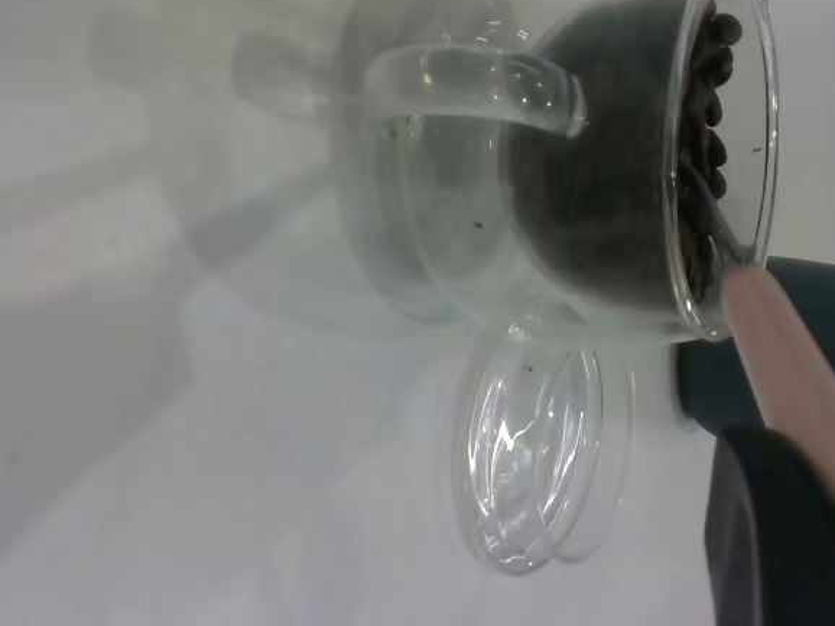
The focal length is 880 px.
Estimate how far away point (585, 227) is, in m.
0.196
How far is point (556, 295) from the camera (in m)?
0.226
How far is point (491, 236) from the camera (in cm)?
25.8
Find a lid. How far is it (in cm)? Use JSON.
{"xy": [543, 444], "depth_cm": 33.0}
